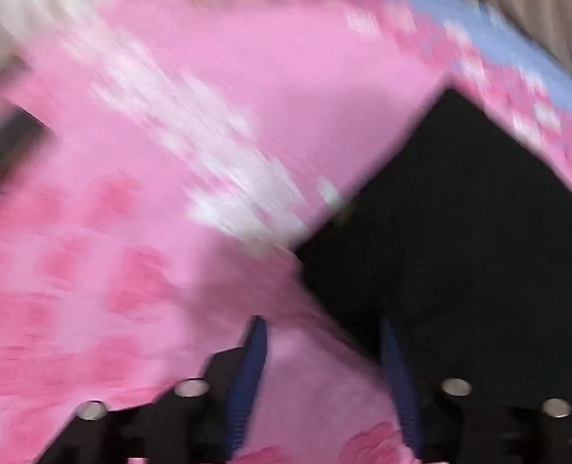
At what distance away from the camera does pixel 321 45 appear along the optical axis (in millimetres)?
278

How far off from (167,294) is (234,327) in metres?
0.037

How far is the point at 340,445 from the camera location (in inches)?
5.11

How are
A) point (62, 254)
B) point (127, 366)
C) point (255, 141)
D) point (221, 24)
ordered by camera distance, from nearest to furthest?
point (127, 366), point (62, 254), point (255, 141), point (221, 24)

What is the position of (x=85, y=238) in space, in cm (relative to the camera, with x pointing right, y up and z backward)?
(-11.4, -0.4, -16.9)

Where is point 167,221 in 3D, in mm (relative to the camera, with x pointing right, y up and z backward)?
(-65, 6, -178)

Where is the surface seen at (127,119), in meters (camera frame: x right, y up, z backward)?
(-0.115, 0.079, -0.218)

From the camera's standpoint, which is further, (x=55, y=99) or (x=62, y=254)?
(x=55, y=99)

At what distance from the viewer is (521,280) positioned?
14.9 cm

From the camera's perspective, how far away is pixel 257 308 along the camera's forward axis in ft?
0.514

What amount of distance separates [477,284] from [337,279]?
7.1 centimetres

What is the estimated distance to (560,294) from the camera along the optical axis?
146 mm

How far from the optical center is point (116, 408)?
0.406 ft

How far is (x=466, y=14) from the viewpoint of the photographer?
1.177 ft

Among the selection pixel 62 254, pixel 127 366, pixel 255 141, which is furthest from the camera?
pixel 255 141

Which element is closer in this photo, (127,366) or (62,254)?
(127,366)

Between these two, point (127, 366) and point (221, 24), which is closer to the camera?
point (127, 366)

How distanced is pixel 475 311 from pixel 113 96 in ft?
0.941

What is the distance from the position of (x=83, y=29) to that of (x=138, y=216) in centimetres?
31.3

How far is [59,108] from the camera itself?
0.744 feet

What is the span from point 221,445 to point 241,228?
4.91 inches

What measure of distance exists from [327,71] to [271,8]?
0.140 metres

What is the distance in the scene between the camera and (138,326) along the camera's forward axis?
147 mm
